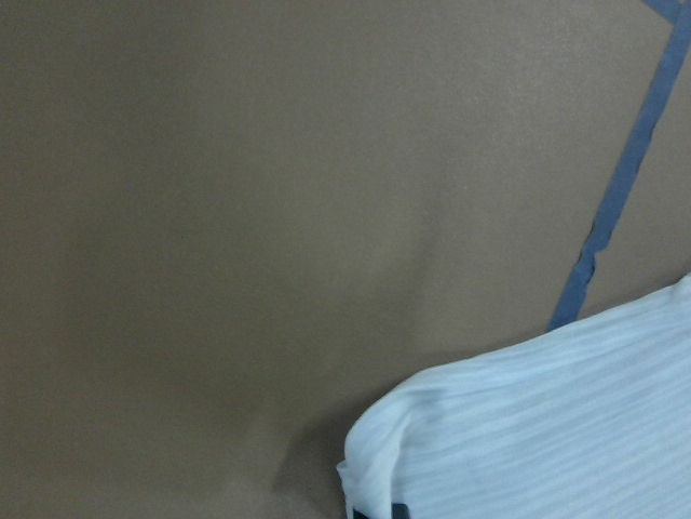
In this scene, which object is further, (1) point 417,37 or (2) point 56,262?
(1) point 417,37

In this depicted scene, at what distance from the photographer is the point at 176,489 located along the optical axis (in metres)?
0.148

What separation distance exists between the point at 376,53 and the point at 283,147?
45 mm

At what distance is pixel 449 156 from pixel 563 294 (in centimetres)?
6.5

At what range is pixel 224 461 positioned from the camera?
0.496 feet

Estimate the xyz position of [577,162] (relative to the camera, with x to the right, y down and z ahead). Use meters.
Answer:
(0.084, -0.036, 0.182)

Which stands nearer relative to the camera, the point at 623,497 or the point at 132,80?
the point at 132,80

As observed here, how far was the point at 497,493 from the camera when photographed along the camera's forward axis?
169mm

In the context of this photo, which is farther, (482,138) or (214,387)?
(482,138)

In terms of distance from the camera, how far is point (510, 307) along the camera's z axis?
175 millimetres

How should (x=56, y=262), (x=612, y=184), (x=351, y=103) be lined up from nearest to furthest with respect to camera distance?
(x=56, y=262), (x=351, y=103), (x=612, y=184)

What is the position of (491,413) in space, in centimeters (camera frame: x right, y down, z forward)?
(4.9, 5.1, 16.9)

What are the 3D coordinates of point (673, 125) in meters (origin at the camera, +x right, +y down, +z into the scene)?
(0.126, -0.052, 0.192)

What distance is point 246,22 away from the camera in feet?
0.509

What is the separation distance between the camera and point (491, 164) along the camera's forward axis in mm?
174

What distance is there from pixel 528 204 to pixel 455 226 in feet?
0.096

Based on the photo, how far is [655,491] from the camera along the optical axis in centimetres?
18.6

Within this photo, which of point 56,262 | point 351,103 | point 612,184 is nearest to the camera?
point 56,262

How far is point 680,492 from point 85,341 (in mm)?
216

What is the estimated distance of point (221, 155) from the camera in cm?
15.3

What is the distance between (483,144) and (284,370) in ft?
0.332

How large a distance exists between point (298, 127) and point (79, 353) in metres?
0.093

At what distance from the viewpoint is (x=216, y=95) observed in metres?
0.153
